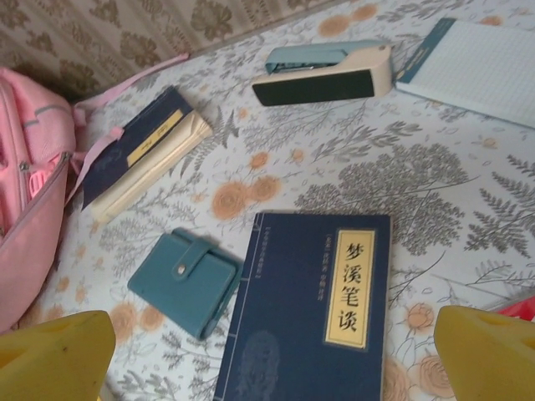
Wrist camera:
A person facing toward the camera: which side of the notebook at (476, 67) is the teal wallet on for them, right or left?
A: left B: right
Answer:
B
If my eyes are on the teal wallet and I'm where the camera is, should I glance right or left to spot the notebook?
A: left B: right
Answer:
B
